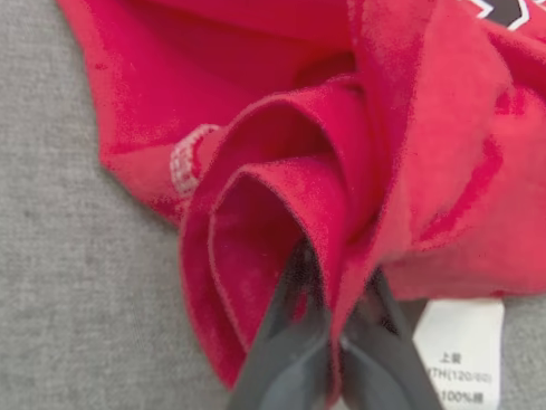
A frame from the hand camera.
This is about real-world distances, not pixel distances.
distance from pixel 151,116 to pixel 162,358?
6.3 centimeters.

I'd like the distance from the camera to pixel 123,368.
11.5 centimeters.

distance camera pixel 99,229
13.0 centimeters.

